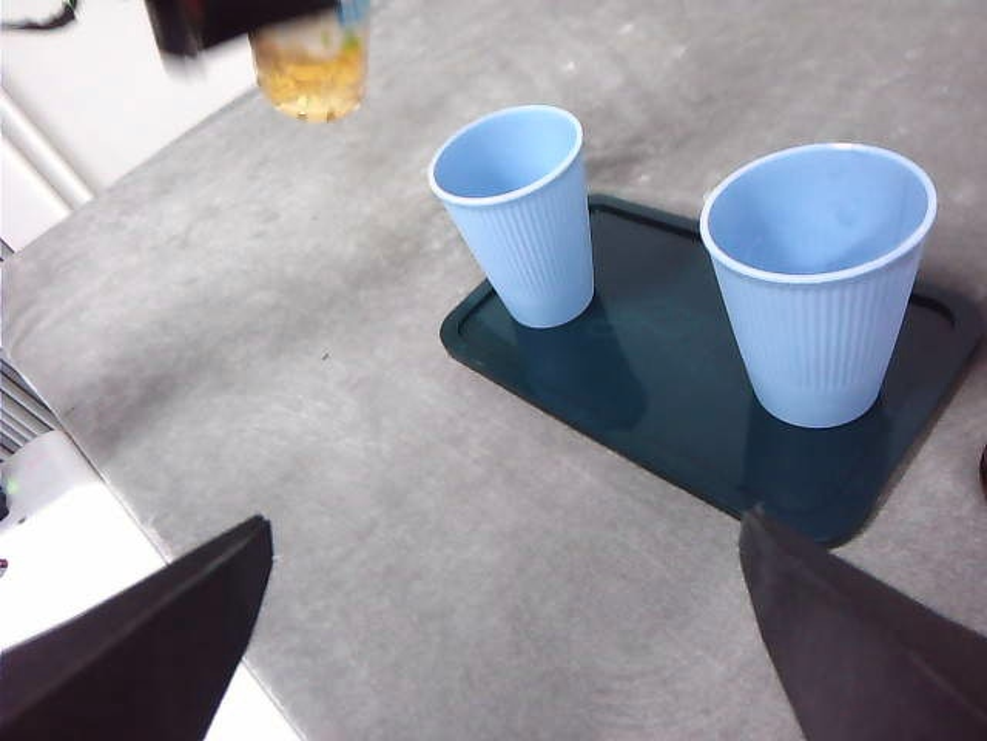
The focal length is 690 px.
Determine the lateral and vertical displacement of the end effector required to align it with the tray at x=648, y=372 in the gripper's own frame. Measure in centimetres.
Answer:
7.8 to the right, then 6.8 down
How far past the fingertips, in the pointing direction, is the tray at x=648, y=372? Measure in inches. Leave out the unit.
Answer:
9.8
